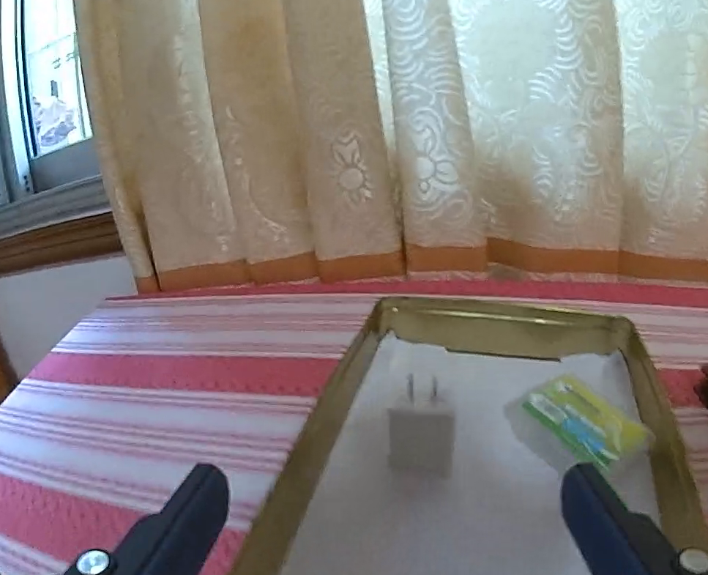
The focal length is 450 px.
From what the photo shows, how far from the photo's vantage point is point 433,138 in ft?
1.315

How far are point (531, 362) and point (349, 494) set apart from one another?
0.590 ft

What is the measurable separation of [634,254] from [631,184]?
0.280 feet

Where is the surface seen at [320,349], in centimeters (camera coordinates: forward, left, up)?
(37.9, 2.9, -5.3)

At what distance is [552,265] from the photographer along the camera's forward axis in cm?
46.1

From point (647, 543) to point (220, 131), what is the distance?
17.89 inches

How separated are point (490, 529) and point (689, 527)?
0.103 meters

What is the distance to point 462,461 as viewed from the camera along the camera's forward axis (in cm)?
24.1

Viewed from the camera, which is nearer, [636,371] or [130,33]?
[636,371]

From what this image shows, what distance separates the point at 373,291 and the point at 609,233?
0.268m

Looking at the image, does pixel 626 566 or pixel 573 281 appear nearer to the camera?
pixel 626 566

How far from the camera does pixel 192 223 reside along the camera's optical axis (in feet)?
1.569

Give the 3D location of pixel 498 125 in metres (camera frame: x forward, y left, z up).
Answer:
(0.426, -0.144, 0.171)

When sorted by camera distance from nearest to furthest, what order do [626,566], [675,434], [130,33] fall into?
1. [626,566]
2. [675,434]
3. [130,33]

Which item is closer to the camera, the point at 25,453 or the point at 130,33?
the point at 25,453

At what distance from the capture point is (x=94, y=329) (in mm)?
457

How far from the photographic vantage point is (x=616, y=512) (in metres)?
0.073

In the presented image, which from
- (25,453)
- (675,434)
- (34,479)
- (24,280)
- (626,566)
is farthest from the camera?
(24,280)

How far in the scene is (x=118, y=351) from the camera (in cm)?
40.6

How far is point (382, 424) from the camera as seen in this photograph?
0.274 metres

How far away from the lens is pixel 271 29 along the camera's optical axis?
0.381 m

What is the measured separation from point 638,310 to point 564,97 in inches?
8.92

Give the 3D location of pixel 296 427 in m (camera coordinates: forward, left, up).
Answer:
(0.291, 0.040, -0.094)
